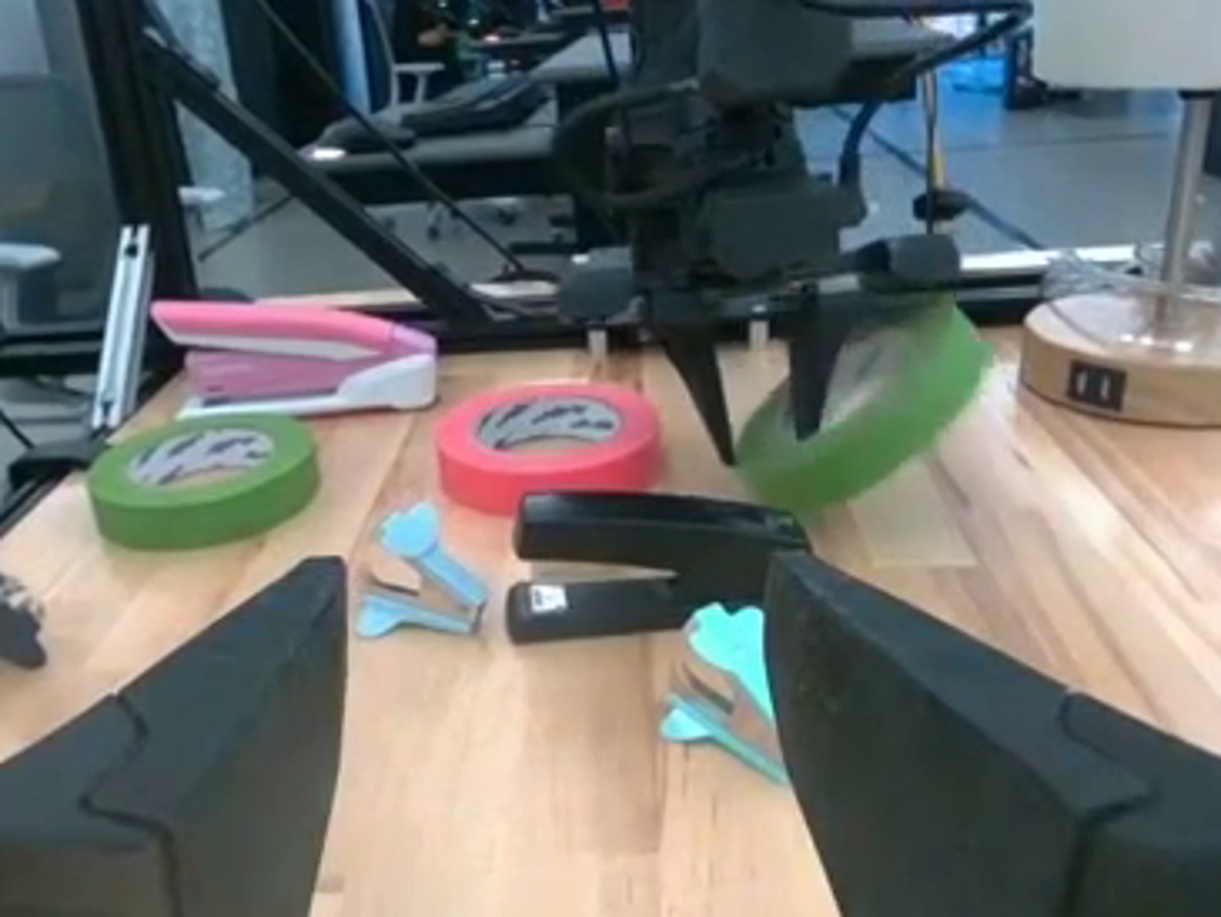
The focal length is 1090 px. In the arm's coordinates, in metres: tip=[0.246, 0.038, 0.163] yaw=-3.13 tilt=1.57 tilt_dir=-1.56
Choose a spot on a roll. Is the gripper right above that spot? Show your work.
Roll: at (868, 406)
Going straight down, the gripper lands: below the picture
Gap right in the picture ≈ 0.151 m
Gap up in the picture ≈ 0.337 m
Picture right, in the arm's axes = (cos(yaw), sin(yaw)) = (cos(-3.13), sin(-3.13)) = (-1.000, -0.012)
Picture up, in the arm's axes = (-sin(yaw), cos(yaw)) = (0.012, -1.000)
Move = gap right × picture right + gap up × picture up = 0.151 × (-1.000, -0.012) + 0.337 × (0.012, -1.000) = (-0.147, -0.339) m
Goal = tip + move = (0.246, 0.038) + (-0.147, -0.339) = (0.099, -0.301) m
Length of the move = √((-0.147)² + (-0.339)²) = 0.369 m
Lined up (within 0.02 m)? 0.369 ≥ 0.02, so no
